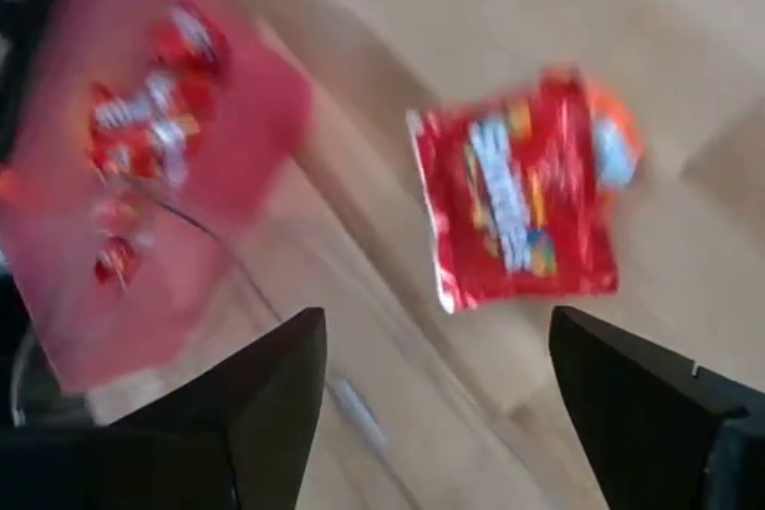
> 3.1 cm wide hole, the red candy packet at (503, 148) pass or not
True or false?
false
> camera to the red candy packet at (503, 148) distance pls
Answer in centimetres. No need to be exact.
around 19 cm
